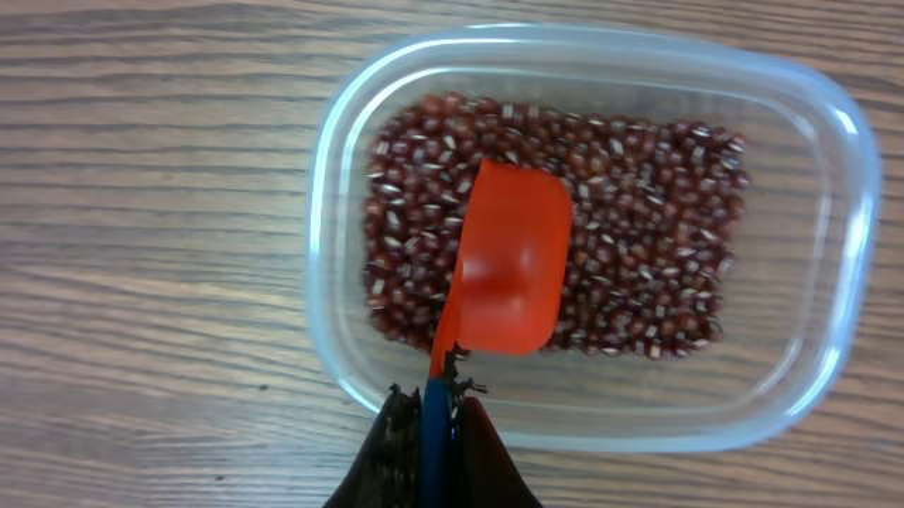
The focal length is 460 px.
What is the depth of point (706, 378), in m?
0.210
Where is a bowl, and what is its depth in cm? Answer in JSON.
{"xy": [714, 401], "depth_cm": 21.2}
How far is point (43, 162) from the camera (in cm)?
19.3
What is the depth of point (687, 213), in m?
0.167
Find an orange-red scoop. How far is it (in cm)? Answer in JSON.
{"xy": [500, 311], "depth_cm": 12.7}
